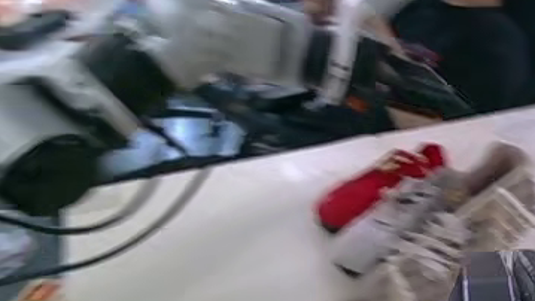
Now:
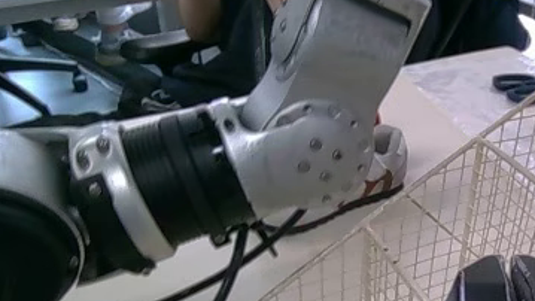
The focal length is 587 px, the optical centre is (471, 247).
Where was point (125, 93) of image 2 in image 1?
[247, 137]
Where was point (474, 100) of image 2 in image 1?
out of view
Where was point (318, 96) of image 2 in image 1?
moved
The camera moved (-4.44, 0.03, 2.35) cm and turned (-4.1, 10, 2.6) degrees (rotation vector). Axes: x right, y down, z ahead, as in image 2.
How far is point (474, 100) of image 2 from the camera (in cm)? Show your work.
Same point in image 1: out of view, so can't triangulate
Estimated depth ~ 76.7 cm
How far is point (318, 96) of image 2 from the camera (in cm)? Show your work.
Same point in image 1: it moved, so can't triangulate
Estimated depth ~ 24.9 cm
